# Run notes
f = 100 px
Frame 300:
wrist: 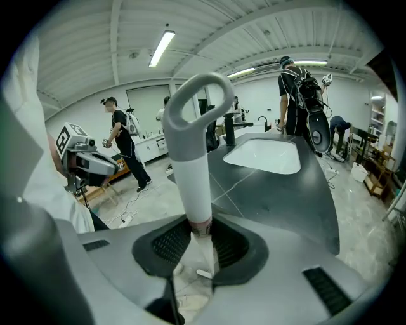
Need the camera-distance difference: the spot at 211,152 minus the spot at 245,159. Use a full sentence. From the camera, the spot at 211,152 is more distant than the spot at 245,159 by 0.111 m.
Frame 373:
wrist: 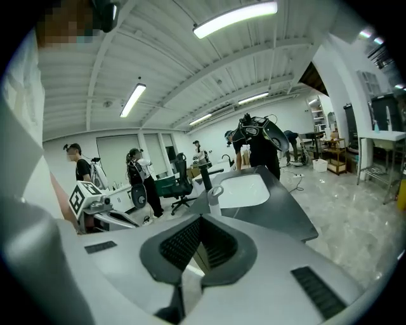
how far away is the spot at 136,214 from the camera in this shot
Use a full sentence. The spot at 136,214 lies at roughly 2.119 m from the camera.
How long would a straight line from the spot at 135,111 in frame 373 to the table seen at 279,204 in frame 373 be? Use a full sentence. The distance from the spot at 135,111 in frame 373 to the table seen at 279,204 in frame 373 is 3.598 m.
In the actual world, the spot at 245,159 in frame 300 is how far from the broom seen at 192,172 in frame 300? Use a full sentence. Between the spot at 245,159 in frame 300 and the broom seen at 192,172 in frame 300, the distance is 0.356 m.
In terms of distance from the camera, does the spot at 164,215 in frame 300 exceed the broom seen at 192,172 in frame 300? yes
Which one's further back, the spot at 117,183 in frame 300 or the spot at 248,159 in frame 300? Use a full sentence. Of the spot at 117,183 in frame 300 and the spot at 248,159 in frame 300, the one with the larger depth is the spot at 117,183 in frame 300.
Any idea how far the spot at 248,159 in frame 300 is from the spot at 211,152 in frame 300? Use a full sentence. The 3D distance between the spot at 248,159 in frame 300 and the spot at 211,152 in frame 300 comes to 0.188 m.
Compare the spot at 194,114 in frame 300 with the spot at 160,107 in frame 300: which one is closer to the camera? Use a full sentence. Checking the spot at 194,114 in frame 300 against the spot at 160,107 in frame 300, the one with less depth is the spot at 160,107 in frame 300.
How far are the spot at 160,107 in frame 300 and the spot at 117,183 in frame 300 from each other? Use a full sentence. Measured point to point, the spot at 160,107 in frame 300 and the spot at 117,183 in frame 300 are 2.835 m apart.
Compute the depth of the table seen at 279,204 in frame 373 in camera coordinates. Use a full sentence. Looking through the camera, the table seen at 279,204 in frame 373 is about 0.283 m away.
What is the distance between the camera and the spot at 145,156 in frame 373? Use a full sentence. The depth at the spot at 145,156 in frame 373 is 3.337 m.
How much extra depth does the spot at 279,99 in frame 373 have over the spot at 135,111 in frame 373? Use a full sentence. Taking the spot at 135,111 in frame 373 as the reference, the spot at 279,99 in frame 373 is farther away by 0.545 m.
